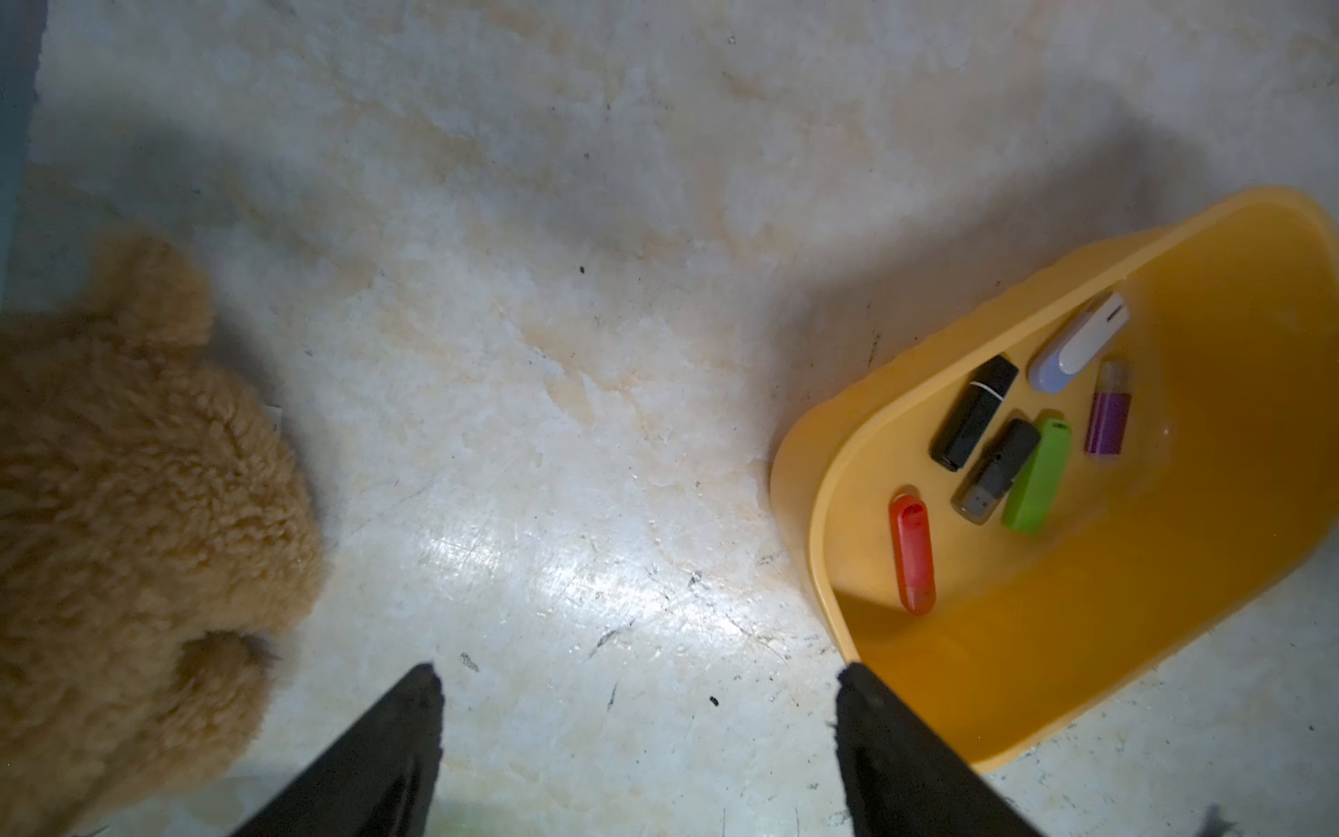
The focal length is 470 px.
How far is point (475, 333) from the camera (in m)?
0.201
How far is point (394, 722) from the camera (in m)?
0.077
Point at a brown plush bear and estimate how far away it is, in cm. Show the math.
Pixel: (160, 538)
Opposite edges: (161, 240), (161, 789)
Span in pixels = 789 - 240 = 549 px
Real span: about 17.0 cm
Distance from the camera = focal length * real span / span in pixels = 470 * 17.0 / 549 = 14.6 cm
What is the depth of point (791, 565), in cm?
24.3
